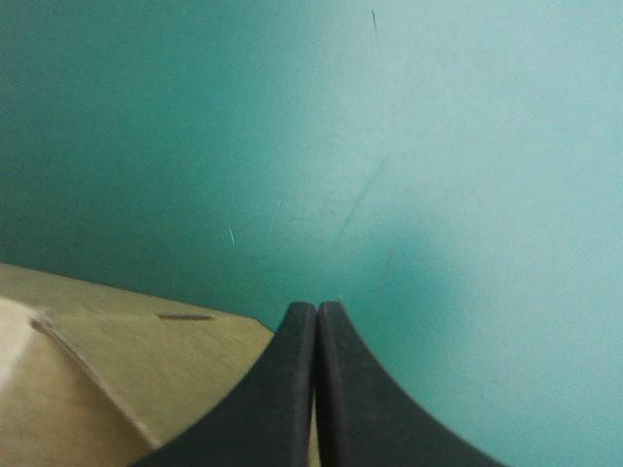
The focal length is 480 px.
* **point (x=40, y=210) distance from lens:** 318 mm
* **farther object (point (x=85, y=54) | point (x=543, y=133)):** point (x=85, y=54)
* **est. distance point (x=40, y=210) to point (x=85, y=54):** 106 mm
* **front-most of point (x=541, y=193), point (x=118, y=53):** point (x=541, y=193)
* **point (x=280, y=402) camera distance:** 76 mm
